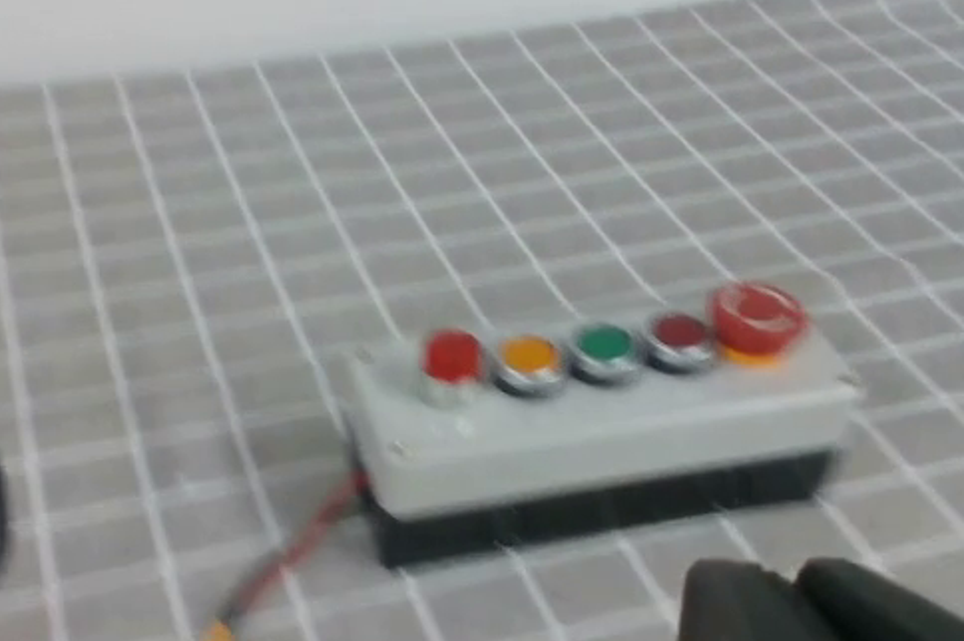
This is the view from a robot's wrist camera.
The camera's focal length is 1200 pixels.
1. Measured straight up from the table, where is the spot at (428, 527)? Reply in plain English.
Its height is 2.8 centimetres.
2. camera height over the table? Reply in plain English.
It's 39.6 centimetres up.
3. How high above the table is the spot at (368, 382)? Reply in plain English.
It's 6.6 centimetres up.
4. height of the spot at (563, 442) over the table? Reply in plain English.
It's 6.3 centimetres up.
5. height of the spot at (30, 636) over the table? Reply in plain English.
Its height is 0.0 centimetres.
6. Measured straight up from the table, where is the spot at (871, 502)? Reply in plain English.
It's 0.0 centimetres up.
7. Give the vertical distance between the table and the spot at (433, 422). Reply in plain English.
It's 6.6 centimetres up.
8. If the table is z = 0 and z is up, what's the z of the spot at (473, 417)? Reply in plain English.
Its height is 6.6 centimetres.
